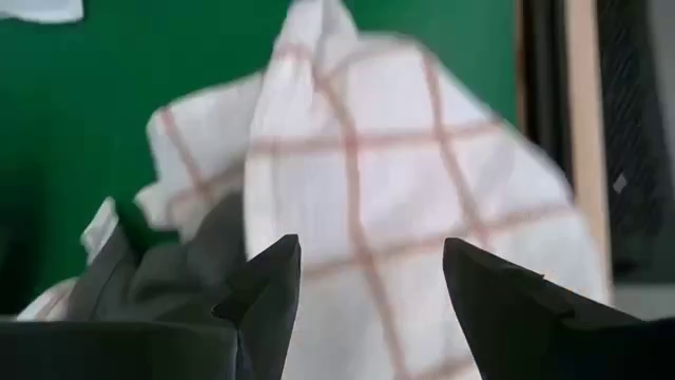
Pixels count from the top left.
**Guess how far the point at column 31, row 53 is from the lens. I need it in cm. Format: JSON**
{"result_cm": 29.1}

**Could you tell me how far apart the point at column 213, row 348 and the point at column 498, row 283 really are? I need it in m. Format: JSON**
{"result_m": 0.059}

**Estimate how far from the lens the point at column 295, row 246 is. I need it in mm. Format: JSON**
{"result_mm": 97}

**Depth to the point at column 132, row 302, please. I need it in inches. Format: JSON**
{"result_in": 6.7}

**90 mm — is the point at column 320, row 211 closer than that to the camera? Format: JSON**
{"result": false}

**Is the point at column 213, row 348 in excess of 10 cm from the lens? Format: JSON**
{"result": false}

